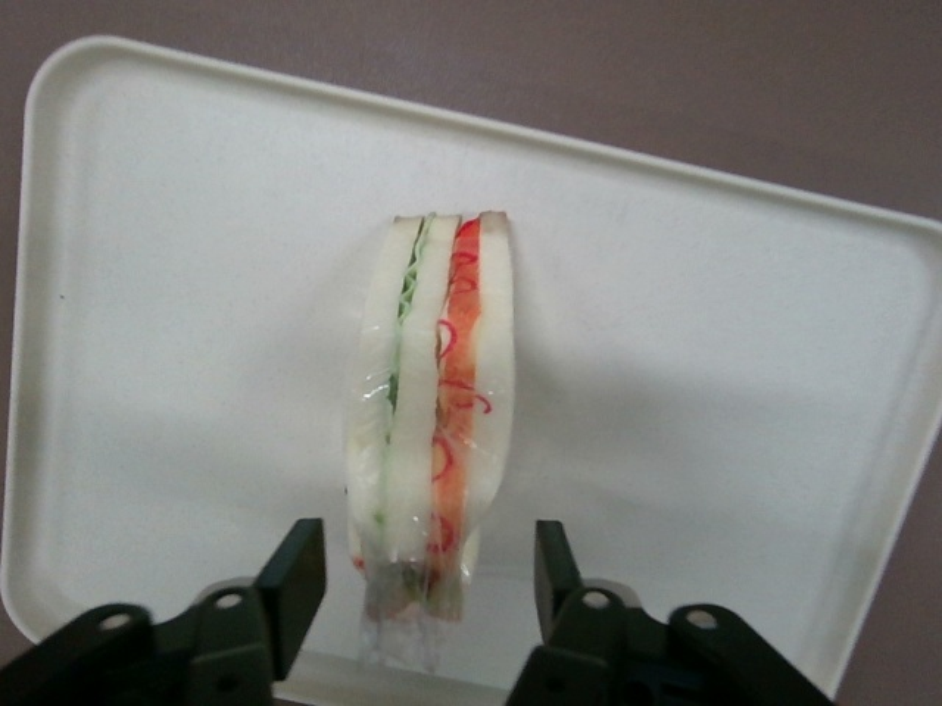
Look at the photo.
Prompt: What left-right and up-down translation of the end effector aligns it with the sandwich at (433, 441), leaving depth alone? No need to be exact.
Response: 0 mm to the right and 29 mm up should do it.

